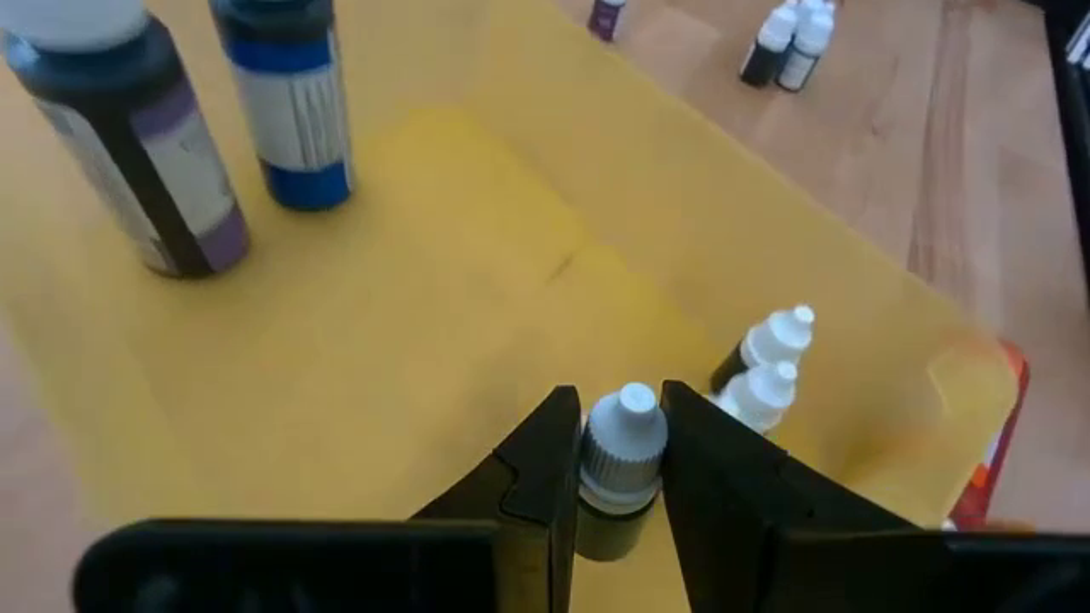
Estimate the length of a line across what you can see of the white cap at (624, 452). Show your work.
True span ≈ 2.1 cm
Endpoints: (624, 387), (624, 513)
Span in pixels = 513 − 387 = 126 px
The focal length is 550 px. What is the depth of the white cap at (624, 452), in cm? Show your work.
Distance from the camera = focal length × true span / span in pixels = 550 × 2.1 / 126 = 9.2 cm
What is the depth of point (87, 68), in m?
0.12
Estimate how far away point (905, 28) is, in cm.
43.1
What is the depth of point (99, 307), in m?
0.18
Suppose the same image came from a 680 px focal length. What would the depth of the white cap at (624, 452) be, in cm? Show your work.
Distance from the camera = focal length × true span / span in pixels = 680 × 2.1 / 126 = 11.3 cm
